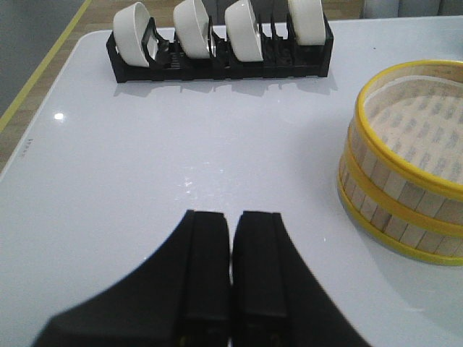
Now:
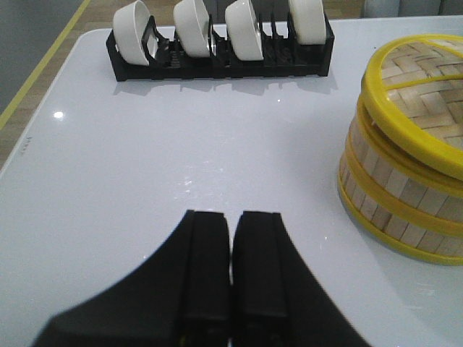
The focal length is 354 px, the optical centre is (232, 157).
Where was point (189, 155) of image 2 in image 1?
[189, 156]
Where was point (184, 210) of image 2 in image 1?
[184, 210]
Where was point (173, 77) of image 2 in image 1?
[173, 79]
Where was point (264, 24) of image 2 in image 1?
[264, 25]
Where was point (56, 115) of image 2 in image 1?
[56, 116]
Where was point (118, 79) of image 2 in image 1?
[118, 81]
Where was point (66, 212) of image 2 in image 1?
[67, 213]
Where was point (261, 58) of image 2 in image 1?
[261, 59]
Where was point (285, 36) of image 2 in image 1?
[284, 37]
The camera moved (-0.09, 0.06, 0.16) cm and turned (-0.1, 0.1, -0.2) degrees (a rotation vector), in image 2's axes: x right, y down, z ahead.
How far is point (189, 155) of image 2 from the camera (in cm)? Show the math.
Same point in image 1: (189, 156)
Lens distortion: small
Corrected for the turn = (189, 156) rotated by (0.1, -0.1, 0.2) degrees = (188, 155)
Parallax in x = 188 - 189 = -1 px, too small to triangulate
Depth ~ 53.1 cm
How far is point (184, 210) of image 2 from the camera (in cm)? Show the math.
Same point in image 1: (184, 210)
Lens distortion: small
Corrected for the turn = (184, 210) rotated by (0.1, -0.1, 0.2) degrees = (183, 209)
Parallax in x = 183 - 184 = -1 px, too small to triangulate
Depth ~ 45.9 cm
